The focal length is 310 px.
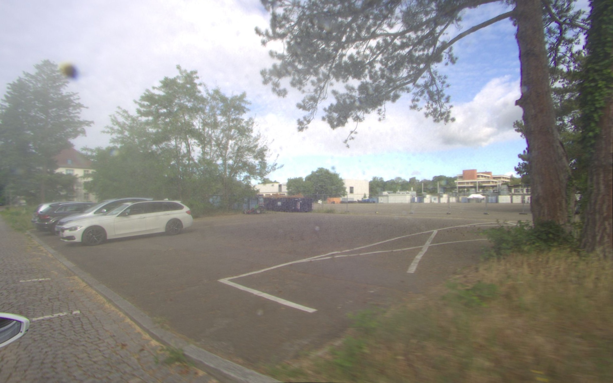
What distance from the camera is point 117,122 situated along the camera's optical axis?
20.6m

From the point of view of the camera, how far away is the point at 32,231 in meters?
16.8

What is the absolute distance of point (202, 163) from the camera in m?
22.0

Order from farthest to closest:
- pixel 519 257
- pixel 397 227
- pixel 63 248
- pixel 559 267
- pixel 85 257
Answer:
pixel 397 227, pixel 63 248, pixel 85 257, pixel 519 257, pixel 559 267

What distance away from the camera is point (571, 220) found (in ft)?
22.1

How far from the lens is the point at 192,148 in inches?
910

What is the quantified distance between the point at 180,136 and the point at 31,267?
14501mm

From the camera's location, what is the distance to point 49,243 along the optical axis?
11.9 meters

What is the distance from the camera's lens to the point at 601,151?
18.2 feet

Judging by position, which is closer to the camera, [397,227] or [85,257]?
[85,257]

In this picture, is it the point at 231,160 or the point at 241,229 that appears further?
the point at 231,160

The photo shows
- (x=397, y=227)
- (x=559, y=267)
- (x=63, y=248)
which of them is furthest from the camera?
(x=397, y=227)

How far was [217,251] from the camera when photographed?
28.9 ft

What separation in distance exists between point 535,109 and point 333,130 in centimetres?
571

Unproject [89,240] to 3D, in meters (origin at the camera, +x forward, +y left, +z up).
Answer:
(10.93, 7.56, -1.43)

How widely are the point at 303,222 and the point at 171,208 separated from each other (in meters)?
6.96

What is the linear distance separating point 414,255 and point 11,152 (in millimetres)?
81377

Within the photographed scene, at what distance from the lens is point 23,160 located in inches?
2454

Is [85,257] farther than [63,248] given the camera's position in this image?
No

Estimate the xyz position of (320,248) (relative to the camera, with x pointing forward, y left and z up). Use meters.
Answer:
(9.03, -0.38, -1.41)

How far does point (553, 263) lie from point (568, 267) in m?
0.27

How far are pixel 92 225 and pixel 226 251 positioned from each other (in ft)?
18.3

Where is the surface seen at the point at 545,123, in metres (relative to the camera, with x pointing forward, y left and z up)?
(6.67, -5.07, 1.51)
